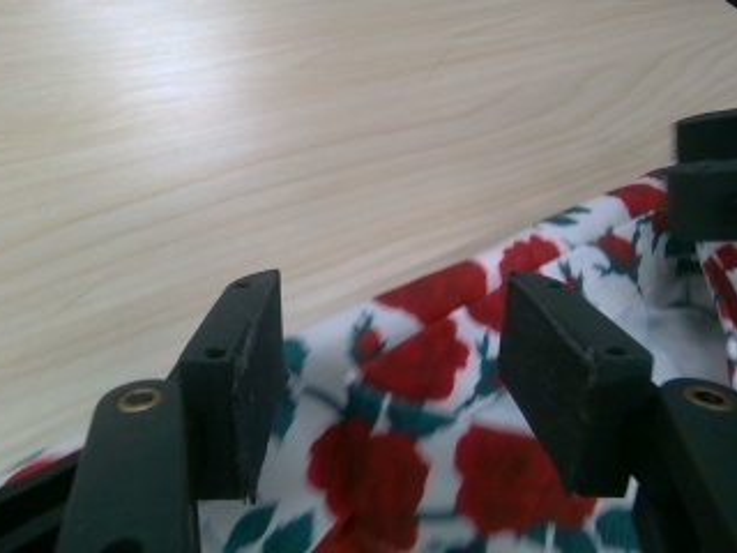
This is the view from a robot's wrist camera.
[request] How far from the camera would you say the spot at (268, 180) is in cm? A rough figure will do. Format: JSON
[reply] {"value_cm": 19}
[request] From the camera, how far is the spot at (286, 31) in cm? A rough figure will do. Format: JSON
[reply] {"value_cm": 25}
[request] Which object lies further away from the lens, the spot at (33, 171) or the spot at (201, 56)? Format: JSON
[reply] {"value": "spot at (201, 56)"}
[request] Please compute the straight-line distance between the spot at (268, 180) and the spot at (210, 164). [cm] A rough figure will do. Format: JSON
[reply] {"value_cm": 2}
